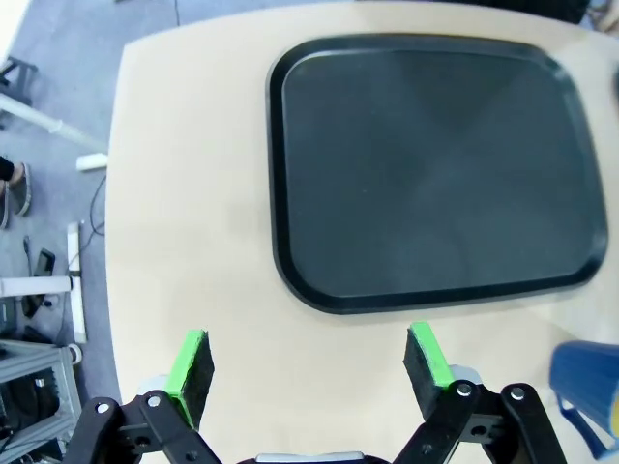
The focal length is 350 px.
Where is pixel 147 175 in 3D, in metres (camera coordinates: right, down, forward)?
(-0.164, -0.064, 0.328)

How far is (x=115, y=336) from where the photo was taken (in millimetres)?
316

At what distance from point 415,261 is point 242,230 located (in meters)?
0.16

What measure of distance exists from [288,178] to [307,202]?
2.8 cm

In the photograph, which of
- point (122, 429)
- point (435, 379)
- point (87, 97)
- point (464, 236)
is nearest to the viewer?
point (122, 429)

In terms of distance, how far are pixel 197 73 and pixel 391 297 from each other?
29.8 cm

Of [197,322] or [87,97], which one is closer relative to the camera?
[197,322]

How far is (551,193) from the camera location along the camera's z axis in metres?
0.29

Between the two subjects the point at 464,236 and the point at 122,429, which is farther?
the point at 464,236

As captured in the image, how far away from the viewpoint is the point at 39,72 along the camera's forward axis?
1349 millimetres

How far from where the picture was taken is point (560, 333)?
28.1 centimetres

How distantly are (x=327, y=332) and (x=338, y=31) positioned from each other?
30.3 cm

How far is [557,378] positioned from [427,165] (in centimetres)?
24.9

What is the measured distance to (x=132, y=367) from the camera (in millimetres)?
312

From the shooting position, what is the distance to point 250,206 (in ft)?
1.04

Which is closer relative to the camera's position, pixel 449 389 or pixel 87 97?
pixel 449 389

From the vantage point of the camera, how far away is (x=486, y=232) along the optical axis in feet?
0.96

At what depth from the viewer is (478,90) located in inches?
11.99

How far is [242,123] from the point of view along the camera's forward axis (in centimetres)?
32.4

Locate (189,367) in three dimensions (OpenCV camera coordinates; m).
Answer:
(-0.039, 0.042, 0.104)

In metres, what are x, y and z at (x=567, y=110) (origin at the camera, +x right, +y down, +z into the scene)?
(0.288, -0.142, 0.295)

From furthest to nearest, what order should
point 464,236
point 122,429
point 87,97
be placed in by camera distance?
1. point 87,97
2. point 464,236
3. point 122,429

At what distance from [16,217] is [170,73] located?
1.57m
